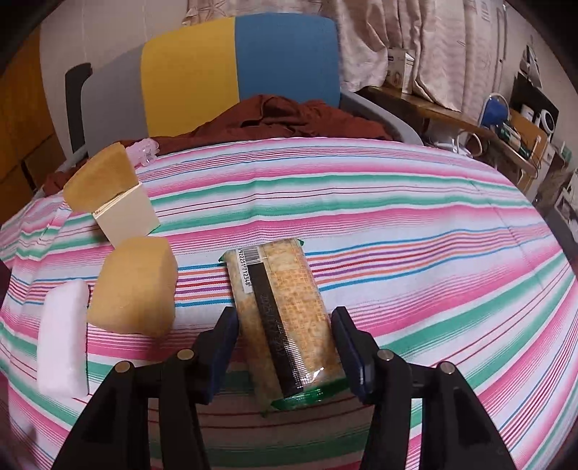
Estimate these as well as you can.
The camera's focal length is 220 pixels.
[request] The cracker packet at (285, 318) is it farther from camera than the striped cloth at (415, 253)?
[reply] no
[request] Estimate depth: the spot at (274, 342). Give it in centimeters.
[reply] 10.1 cm
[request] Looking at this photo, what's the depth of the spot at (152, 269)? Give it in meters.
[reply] 0.114 m
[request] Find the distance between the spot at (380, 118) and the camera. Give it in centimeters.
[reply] 46.6 cm
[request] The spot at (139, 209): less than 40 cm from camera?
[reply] yes
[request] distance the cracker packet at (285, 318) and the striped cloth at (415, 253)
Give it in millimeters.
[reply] 122 mm
